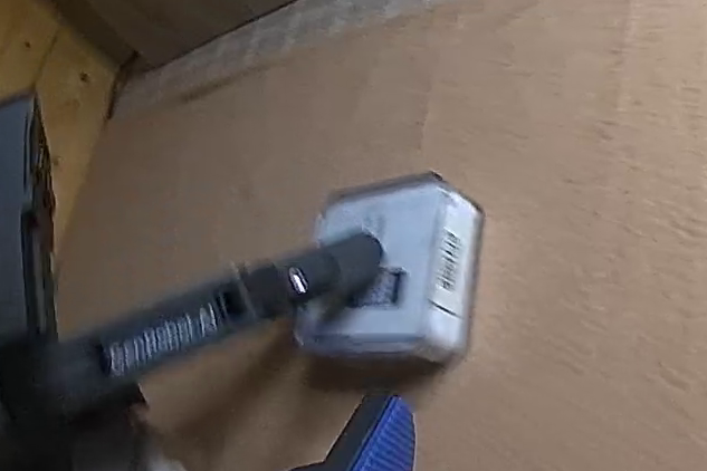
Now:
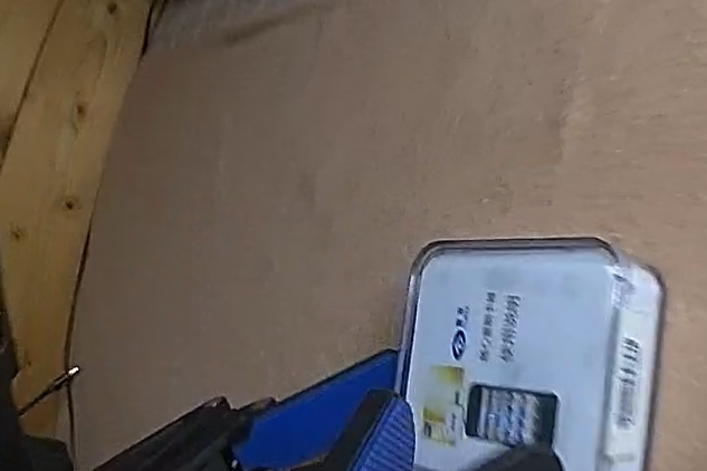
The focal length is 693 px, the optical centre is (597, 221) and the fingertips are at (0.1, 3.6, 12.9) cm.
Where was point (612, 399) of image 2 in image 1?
[437, 267]
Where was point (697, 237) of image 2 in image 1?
[501, 178]
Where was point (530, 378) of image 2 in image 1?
[388, 263]
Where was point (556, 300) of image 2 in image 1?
[406, 213]
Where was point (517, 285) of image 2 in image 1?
[384, 209]
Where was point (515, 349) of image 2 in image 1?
[382, 249]
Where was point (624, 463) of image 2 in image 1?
[447, 313]
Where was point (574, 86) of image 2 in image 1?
[430, 98]
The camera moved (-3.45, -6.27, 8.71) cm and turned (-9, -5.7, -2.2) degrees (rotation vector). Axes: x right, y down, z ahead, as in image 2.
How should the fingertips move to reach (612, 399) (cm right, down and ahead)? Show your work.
Match in image 1: (437, 267)
Lens distortion: small
With the camera's turn undone = (437, 267) rotated by (9, 5.7, 2.2) degrees = (508, 153)
Disparity in y = 153 − 399 = -246 px
Pixels from centre = 153 − 221 = -68 px
Depth = (focal length × move down − pixels from centre × move ahead) / disparity = (693 × (-6.27) − (-68) × 8.71) / (-246) = (-4345.11 − (-592.28)) / (-246) = -3752.83 / (-246) = 15.3 cm
Right of the camera = (x − centre x) × depth / focal length = (612 − 597) × 15.3 / 693 = 0.3 cm
Down from the camera = (y − centre y) × depth / focal length = (399 − 221) × 15.3 / 693 = 3.9 cm
Offset = (right, down, depth) − fingertips = (0.3, 3.9, 15.3) − (0.1, 3.6, 12.9) = (0.2, 0.3, 2.4) cm
Would the fingertips close on that exact spot? no
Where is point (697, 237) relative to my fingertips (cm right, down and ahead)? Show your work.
Match in image 1: (501, 178)
Lens distortion: small
With the camera's turn undone = (501, 178) rotated by (9, 5.7, 2.2) degrees = (573, 65)
Disparity in y = 65 − 237 = -172 px
Pixels from centre = 65 − 221 = -156 px
Depth = (focal length × move down − pixels from centre × move ahead) / disparity = (693 × (-6.27) − (-156) × 8.71) / (-172) = (-4345.11 − (-1358.76)) / (-172) = -2986.35 / (-172) = 17.4 cm
Right of the camera = (x − centre x) × depth / focal length = (697 − 597) × 17.4 / 693 = 2.5 cm
Down from the camera = (y − centre y) × depth / focal length = (237 − 221) × 17.4 / 693 = 0.4 cm
Offset = (right, down, depth) − fingertips = (2.5, 0.4, 17.4) − (0.1, 3.6, 12.9) = (2.4, -3.2, 4.5) cm
Would the fingertips close on that exact spot? no
